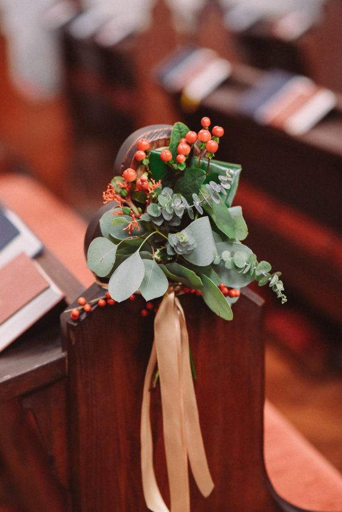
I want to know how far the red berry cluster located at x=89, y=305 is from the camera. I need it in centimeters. 98.8
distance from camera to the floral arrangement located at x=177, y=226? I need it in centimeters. 97.5
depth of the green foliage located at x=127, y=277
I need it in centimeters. 92.6
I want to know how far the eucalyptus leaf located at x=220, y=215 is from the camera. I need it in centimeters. 96.0
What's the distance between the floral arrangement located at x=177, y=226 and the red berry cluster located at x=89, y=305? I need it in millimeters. 139
